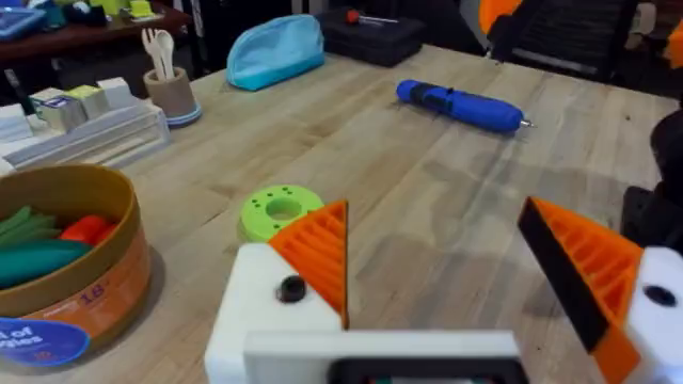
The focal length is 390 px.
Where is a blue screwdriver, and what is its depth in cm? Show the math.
Pixel: (480, 111)
Opposite edges: (399, 84), (528, 126)
Span in pixels = sqrt((528 - 399)^2 + (126 - 84)^2) = 136 px
True span: about 21.9 cm
Distance from the camera = focal length * true span / span in pixels = 390 * 21.9 / 136 = 62.8 cm
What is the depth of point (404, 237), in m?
0.41
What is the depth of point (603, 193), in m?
0.49
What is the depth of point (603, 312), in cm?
13.9
